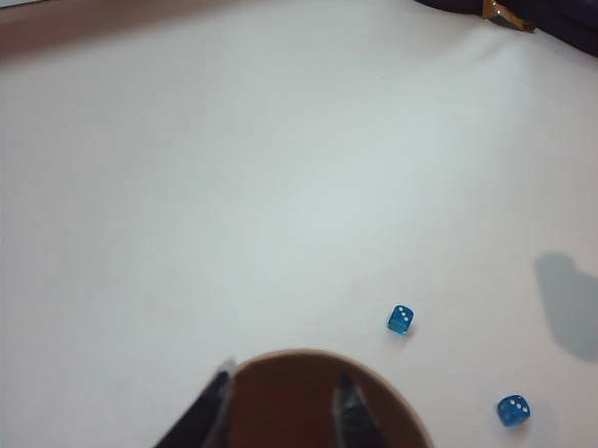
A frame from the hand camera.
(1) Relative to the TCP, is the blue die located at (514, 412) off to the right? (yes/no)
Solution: yes
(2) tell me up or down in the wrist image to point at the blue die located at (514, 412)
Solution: down
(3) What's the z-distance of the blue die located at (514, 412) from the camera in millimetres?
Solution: about 236 millimeters
